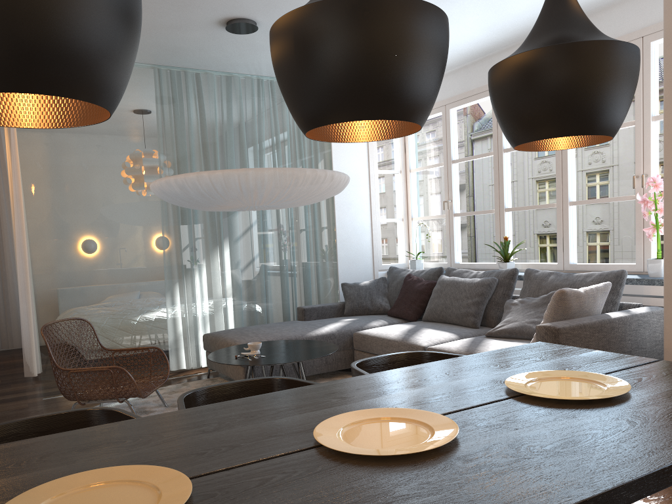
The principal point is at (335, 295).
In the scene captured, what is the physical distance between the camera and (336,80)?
119cm

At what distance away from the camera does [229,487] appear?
45.9 inches

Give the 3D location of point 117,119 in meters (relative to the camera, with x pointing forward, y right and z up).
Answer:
(4.94, -1.86, 1.50)

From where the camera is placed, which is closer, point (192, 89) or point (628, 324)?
point (628, 324)

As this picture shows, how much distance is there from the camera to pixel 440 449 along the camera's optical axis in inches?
51.7

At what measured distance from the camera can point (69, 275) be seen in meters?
4.82

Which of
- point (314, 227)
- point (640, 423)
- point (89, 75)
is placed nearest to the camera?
point (89, 75)

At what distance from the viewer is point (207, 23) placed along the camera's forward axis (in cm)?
423

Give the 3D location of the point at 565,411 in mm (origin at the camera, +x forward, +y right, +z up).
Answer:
(1542, 609, -309)

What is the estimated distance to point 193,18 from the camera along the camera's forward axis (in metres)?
4.12

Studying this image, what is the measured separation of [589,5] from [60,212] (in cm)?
440

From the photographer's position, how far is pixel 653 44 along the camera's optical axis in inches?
695

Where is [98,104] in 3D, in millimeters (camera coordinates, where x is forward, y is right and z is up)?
(985, -404, 324)

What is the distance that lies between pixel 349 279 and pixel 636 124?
3052 millimetres

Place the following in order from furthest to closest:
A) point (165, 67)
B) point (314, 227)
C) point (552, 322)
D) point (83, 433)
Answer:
point (314, 227)
point (165, 67)
point (552, 322)
point (83, 433)

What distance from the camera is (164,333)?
523 centimetres

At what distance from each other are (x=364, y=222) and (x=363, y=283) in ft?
2.68

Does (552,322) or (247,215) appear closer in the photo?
(552,322)

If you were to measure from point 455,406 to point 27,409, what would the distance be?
3.96m

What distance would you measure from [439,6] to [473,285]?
6.80 ft

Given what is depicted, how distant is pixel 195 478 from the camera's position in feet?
4.07

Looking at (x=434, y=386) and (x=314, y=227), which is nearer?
(x=434, y=386)

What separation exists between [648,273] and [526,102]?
291cm
